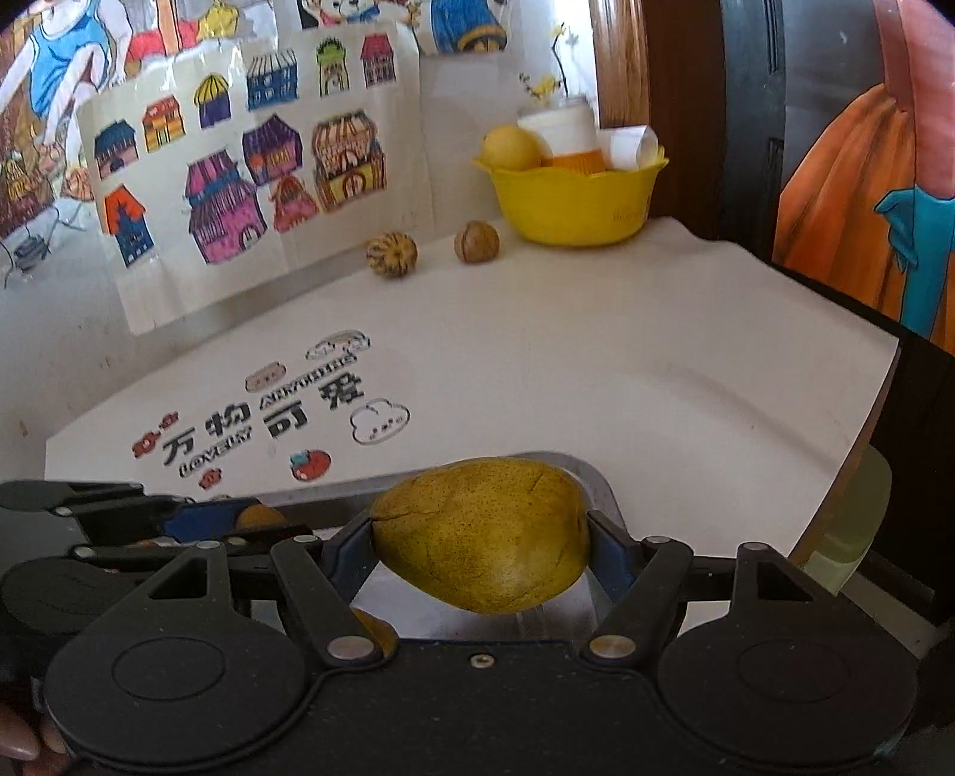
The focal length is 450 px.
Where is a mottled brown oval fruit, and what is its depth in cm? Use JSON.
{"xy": [489, 535], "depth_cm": 11.0}
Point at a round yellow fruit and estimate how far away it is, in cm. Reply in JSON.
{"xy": [508, 147], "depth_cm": 37.5}
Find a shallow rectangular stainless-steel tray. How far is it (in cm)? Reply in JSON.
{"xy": [323, 507], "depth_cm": 22.6}
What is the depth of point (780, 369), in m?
0.279
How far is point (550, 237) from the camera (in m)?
0.441
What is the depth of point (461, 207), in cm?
51.4
